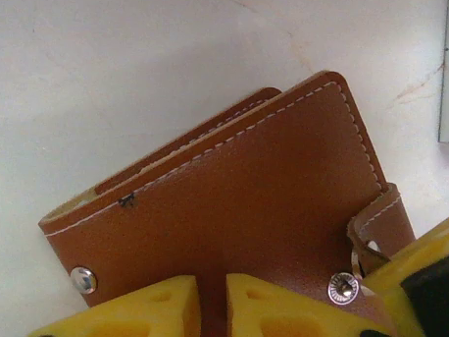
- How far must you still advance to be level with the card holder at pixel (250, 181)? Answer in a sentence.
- Counting only the direction the gripper points, the card holder at pixel (250, 181) is ahead of the jaw tips by 0.4 in.
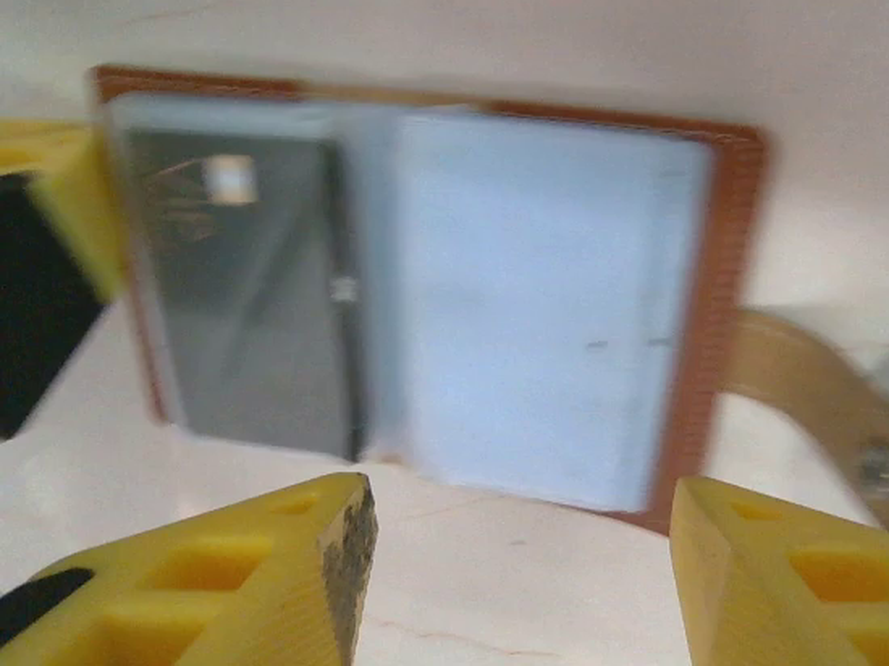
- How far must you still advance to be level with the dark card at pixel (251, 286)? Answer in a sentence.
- Counting only the direction the gripper points, the dark card at pixel (251, 286) is ahead of the jaw tips by 2.7 in.
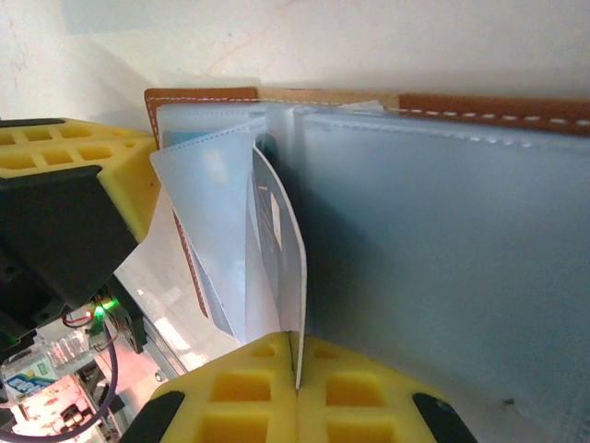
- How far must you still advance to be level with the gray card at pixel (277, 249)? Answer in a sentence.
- Counting only the direction the gripper points, the gray card at pixel (277, 249) is ahead of the jaw tips by 0.7 in.
